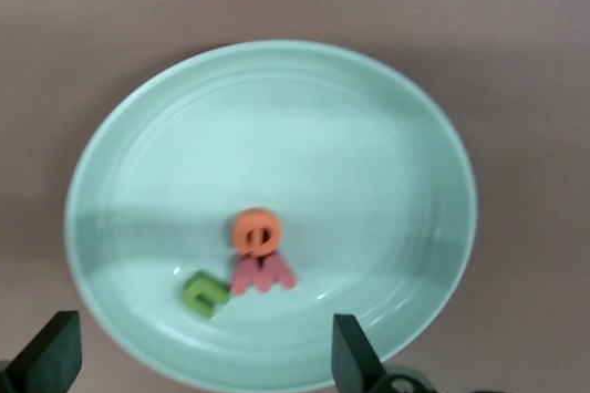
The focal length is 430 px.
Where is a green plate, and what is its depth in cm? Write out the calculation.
Pixel: (308, 132)
Opposite edges: (65, 218), (475, 218)
Apparent span = 475 - 65 = 410 px
Actual span: about 19.7 cm
Depth = focal length * actual span / apparent span = 430 * 19.7 / 410 = 20.7 cm
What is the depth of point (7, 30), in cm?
19.5
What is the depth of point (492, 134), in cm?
22.0
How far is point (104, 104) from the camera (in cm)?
20.9
